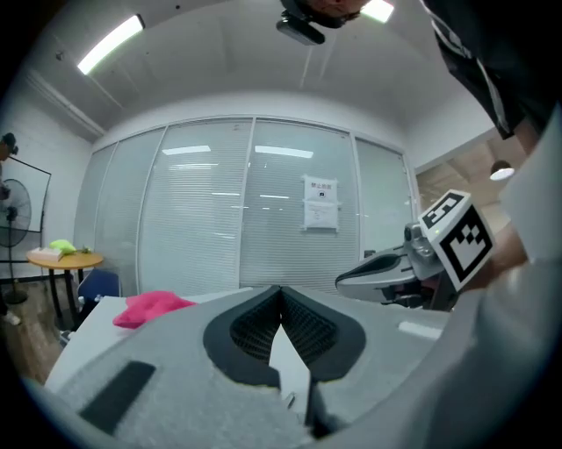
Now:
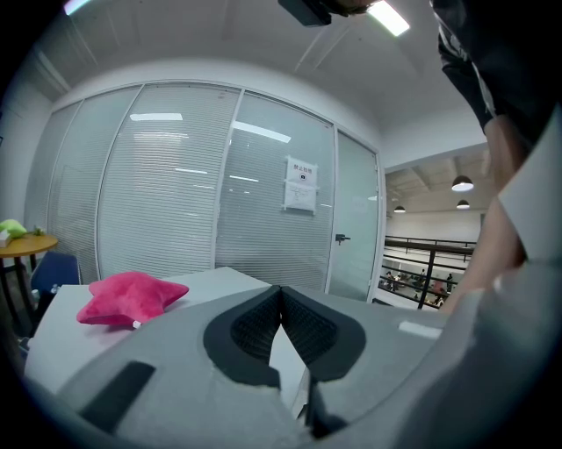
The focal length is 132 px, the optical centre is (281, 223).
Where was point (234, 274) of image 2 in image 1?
hidden
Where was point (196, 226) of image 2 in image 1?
[222, 248]
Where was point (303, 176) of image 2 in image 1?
[322, 193]
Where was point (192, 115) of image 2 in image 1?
[212, 147]
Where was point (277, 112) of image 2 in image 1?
[289, 133]
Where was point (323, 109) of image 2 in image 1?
[336, 119]
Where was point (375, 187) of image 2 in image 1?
[406, 191]
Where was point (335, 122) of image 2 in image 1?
[352, 130]
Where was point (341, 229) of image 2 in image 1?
[369, 244]
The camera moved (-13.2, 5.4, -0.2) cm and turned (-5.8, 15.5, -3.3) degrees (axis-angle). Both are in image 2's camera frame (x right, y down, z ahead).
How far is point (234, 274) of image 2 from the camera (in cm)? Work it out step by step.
Same point in image 1: hidden, so can't triangulate
Estimated depth ≈ 80.8 cm
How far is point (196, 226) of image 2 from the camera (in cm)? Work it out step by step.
Same point in image 1: (222, 248)
Lens distortion: too large to triangulate
Estimated depth ≈ 88.8 cm
